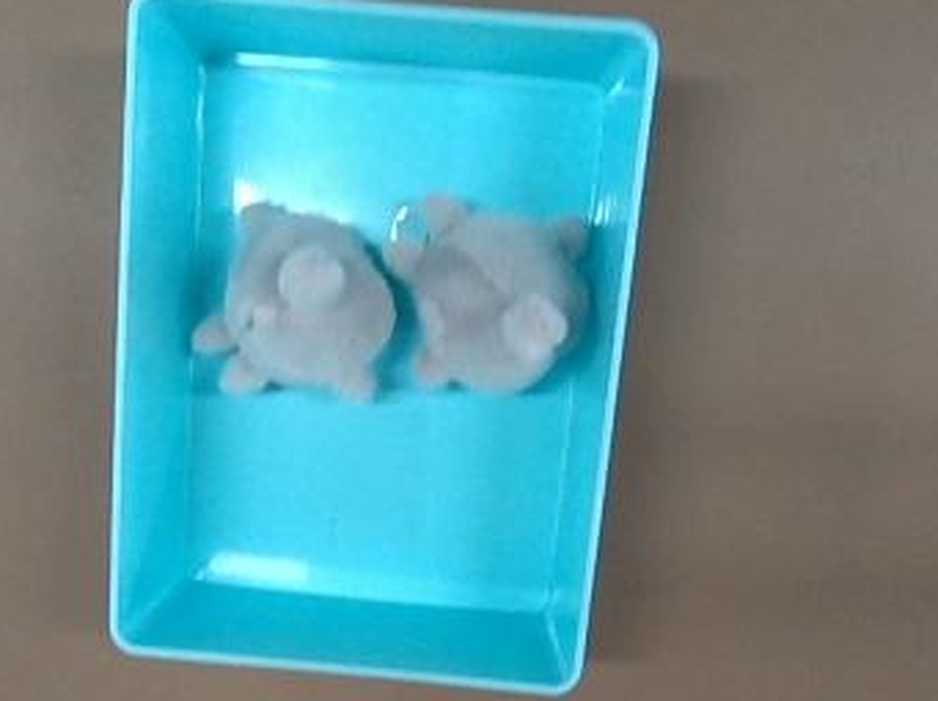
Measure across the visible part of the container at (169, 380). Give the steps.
Real size ≈ 32.2 cm
Edge pixels: (344, 673), (397, 7)
Apparent size = sqrt((397 - 344)^2 + (673 - 7)^2) = 668 px
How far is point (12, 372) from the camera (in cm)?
61.5
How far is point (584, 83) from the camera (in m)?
0.57
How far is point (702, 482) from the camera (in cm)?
62.0
